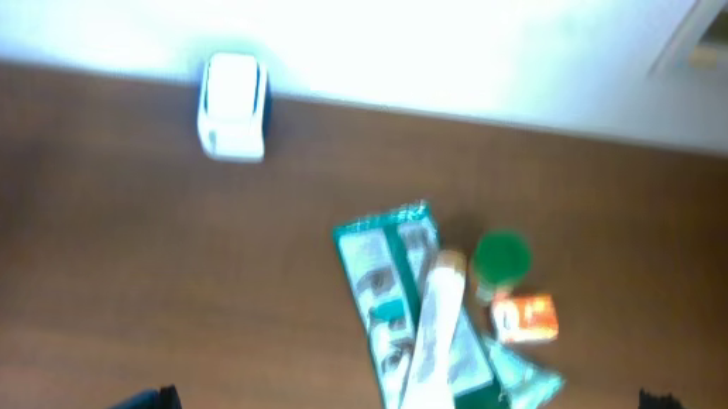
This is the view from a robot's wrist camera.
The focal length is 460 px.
| approx. length of the white barcode scanner | 15 centimetres |
| object width the white barcode scanner | 10 centimetres |
